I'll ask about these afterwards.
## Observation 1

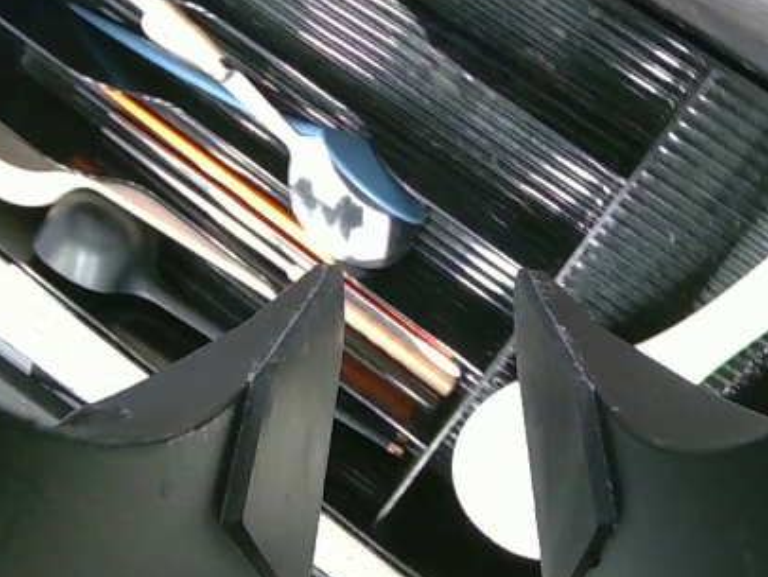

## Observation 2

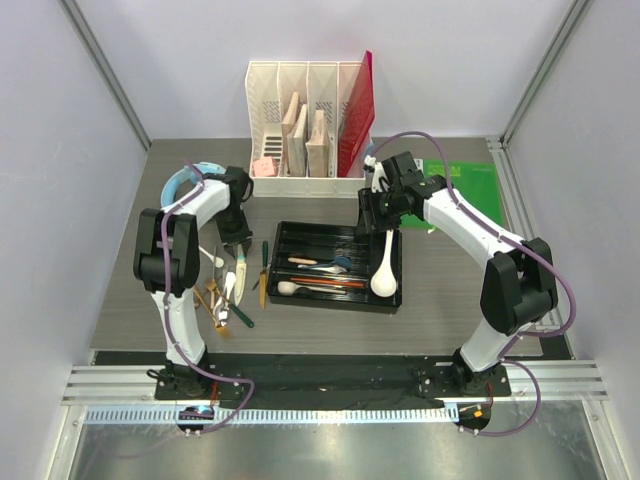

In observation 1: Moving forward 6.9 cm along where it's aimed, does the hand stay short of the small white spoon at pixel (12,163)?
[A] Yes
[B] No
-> [A] Yes
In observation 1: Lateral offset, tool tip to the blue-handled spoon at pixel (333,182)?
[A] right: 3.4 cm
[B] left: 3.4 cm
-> [B] left: 3.4 cm
